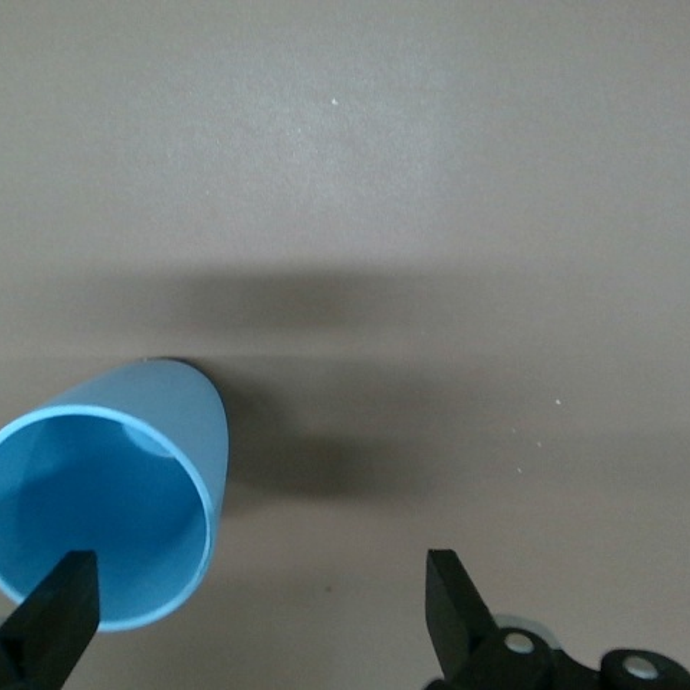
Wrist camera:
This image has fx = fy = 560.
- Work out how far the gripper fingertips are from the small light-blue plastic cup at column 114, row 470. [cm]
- About 12.0 cm.
